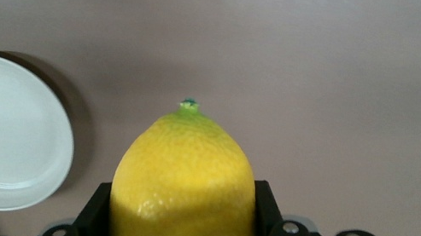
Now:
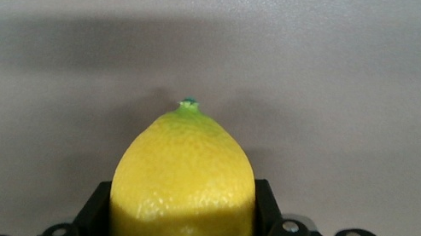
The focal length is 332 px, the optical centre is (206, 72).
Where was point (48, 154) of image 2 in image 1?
[246, 134]
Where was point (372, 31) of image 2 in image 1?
[413, 86]
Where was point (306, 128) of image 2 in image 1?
[374, 129]
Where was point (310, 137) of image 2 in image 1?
[375, 134]
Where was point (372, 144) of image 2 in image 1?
[405, 139]
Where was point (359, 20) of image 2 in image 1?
[407, 81]
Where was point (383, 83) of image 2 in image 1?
[415, 111]
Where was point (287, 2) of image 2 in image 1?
[373, 71]
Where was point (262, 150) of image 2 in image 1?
[351, 139]
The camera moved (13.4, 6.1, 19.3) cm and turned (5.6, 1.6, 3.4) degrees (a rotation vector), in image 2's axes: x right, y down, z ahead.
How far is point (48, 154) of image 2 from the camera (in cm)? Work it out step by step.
Same point in image 1: (246, 134)
Lens distortion: small
Without the rotation = (246, 134) rotated by (-5.6, -1.6, -3.4) degrees = (242, 166)
Shift in x = 242 - 48 = 194 px
Pixels from centre = 242 - 206 = 36 px
Depth = (focal length * move right - pixels from centre * move ahead) / shift = (332 * 13.4 - 36 * 19.3) / 194 = (4448.8 - 694.8) / 194 = 3754 / 194 = 19.4 cm
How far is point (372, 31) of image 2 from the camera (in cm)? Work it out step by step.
Same point in image 1: (413, 86)
Lens distortion: small
Without the rotation = (413, 86) rotated by (-5.6, -1.6, -3.4) degrees = (403, 106)
Shift in y = 106 - 31 = 75 px
Pixels from centre = 106 - 72 = 34 px
Depth = (focal length * move down - pixels from centre * move ahead) / shift = (332 * 6.1 - 34 * 19.3) / 75 = (2025.2 - 656.2) / 75 = 1369 / 75 = 18.3 cm
